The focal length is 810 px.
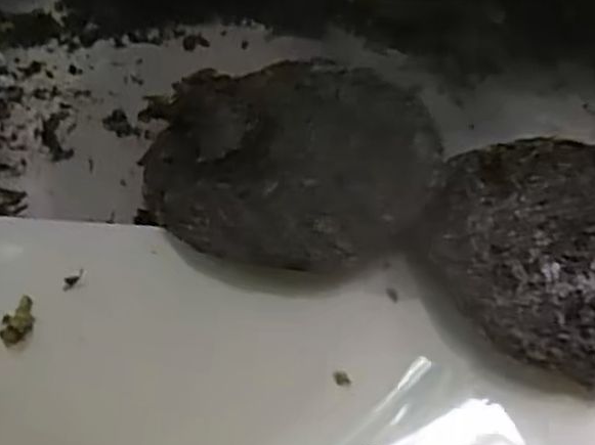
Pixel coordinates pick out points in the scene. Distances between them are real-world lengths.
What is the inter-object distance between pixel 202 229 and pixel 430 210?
0.147 metres

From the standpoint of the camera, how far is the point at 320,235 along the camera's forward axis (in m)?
0.508

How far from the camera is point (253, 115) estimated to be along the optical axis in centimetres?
58.4

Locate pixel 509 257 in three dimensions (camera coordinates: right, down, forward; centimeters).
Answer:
(13.3, 2.2, 50.9)

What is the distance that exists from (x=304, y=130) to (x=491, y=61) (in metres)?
0.189

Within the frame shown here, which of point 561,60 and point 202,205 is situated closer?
point 202,205

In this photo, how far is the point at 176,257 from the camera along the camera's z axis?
20.46 inches

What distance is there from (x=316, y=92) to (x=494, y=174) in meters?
0.144

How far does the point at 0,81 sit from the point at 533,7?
0.445 metres

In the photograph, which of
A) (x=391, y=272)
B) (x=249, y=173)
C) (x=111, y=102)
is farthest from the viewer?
(x=111, y=102)

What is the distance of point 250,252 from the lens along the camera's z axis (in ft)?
1.662

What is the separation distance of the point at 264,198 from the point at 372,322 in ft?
0.359

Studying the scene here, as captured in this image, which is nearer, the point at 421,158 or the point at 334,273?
the point at 334,273

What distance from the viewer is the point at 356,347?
49.1 centimetres

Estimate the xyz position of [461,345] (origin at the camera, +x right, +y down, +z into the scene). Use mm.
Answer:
(97, 73, 480)

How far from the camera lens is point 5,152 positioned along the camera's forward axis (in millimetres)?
600

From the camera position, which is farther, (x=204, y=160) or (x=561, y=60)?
(x=561, y=60)

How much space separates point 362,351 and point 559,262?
0.454 feet

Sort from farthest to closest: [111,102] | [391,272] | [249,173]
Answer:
[111,102] > [249,173] > [391,272]

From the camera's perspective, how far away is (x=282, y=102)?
0.597 m

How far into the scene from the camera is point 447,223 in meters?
0.522

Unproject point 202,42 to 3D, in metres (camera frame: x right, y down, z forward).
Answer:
(-0.080, -0.151, 0.686)

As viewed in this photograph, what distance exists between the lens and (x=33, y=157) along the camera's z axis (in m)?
0.599
